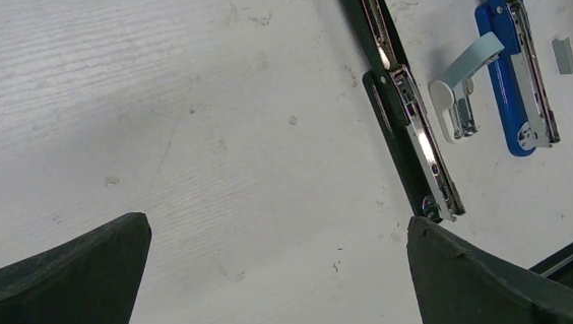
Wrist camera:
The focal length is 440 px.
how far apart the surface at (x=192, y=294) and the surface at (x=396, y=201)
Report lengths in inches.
7.4 in
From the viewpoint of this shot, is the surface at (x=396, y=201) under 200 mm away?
No
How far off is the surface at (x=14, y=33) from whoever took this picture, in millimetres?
264 mm
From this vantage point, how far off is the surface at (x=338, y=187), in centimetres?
36.2 cm
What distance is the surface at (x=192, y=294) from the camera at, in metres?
0.327 m
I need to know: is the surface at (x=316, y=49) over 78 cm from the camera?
No
